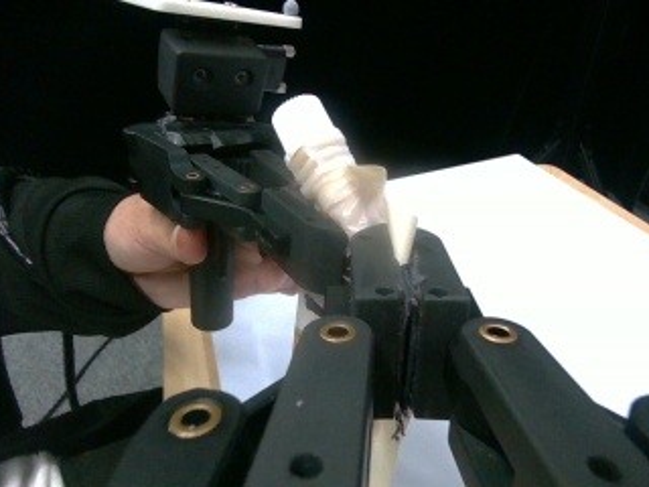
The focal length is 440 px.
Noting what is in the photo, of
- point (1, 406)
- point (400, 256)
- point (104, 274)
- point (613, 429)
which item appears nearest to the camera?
point (613, 429)

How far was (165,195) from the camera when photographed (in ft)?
0.602

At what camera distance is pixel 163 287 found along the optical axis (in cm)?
26.2

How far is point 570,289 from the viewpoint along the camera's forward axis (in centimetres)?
43.1

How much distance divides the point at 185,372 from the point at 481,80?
1209 mm

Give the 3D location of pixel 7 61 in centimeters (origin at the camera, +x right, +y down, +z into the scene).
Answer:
(-57.3, -32.9, 82.4)

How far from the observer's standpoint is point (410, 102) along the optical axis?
3.969ft

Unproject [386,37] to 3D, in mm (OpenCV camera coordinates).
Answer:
(155, -513, 1087)

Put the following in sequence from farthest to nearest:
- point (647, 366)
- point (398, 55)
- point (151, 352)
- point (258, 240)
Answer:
point (151, 352) > point (398, 55) > point (647, 366) > point (258, 240)

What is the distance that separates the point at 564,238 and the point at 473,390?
1.651 feet

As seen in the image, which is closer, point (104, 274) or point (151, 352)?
point (104, 274)

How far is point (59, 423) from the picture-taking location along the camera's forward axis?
408 mm

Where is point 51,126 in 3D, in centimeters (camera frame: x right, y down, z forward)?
(-54.2, -23.3, 90.2)

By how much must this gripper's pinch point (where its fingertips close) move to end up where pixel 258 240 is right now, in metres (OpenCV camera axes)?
(-0.038, -0.008, 0.046)

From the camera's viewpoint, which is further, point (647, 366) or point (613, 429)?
point (647, 366)

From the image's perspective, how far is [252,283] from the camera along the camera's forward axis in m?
0.247

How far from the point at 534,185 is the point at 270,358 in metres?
0.439

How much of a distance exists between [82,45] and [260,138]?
0.834 metres

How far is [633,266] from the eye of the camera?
0.451 m

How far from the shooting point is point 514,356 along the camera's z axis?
0.207 feet

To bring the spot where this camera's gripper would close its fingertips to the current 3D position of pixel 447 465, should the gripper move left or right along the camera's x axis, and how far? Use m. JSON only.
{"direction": "right", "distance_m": 0.070}

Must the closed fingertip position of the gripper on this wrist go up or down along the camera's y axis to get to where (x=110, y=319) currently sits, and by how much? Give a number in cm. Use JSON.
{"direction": "down", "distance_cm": 4.1}

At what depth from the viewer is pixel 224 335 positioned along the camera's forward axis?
41.5 centimetres

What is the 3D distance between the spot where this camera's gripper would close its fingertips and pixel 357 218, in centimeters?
2.6

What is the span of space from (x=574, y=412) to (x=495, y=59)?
4.596 ft

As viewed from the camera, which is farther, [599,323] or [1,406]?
[1,406]

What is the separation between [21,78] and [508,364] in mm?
1031
